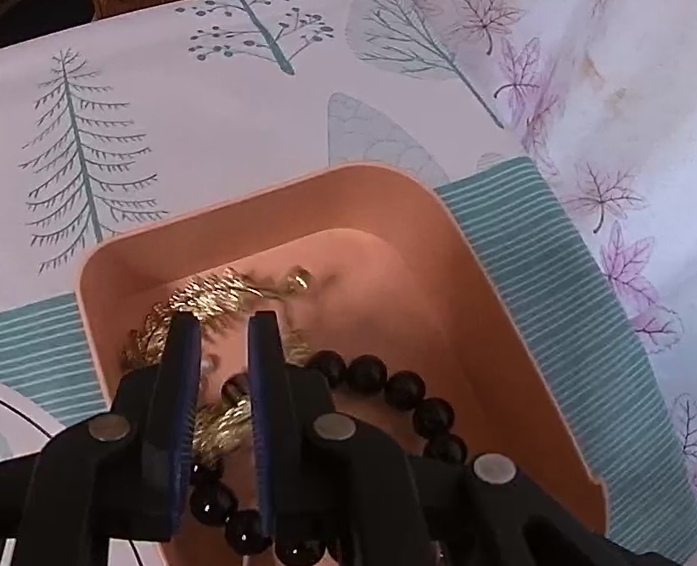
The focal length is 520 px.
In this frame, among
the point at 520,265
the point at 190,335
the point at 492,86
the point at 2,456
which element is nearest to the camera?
the point at 190,335

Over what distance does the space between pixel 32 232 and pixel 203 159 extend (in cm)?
8.6

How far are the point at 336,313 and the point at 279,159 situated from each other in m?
0.079

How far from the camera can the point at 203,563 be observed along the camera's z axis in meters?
0.155

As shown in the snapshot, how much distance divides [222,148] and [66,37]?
126 millimetres

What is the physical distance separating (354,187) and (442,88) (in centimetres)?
11.8

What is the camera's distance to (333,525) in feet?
0.246

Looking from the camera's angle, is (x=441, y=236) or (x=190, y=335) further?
(x=441, y=236)

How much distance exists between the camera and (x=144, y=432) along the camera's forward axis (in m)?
0.079

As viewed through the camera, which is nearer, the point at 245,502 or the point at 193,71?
the point at 245,502

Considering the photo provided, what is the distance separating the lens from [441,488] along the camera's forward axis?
0.077 meters

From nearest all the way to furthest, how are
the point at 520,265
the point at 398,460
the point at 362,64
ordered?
the point at 398,460 → the point at 520,265 → the point at 362,64

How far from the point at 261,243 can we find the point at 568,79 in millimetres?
313

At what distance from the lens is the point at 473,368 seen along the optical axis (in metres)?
0.204

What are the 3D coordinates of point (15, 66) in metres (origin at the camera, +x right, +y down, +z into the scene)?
(-0.183, -0.117, 0.227)

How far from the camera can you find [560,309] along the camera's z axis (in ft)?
0.770

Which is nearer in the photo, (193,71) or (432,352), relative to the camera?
(432,352)

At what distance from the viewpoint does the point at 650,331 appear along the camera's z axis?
36.2cm

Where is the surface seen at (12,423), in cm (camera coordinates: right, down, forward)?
(-12.3, 6.0, 16.5)

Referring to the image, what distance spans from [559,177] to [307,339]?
0.323m

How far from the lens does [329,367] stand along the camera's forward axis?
187 millimetres

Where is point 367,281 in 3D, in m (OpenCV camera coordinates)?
(0.008, -0.001, 0.219)

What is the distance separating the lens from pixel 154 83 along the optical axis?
0.786ft
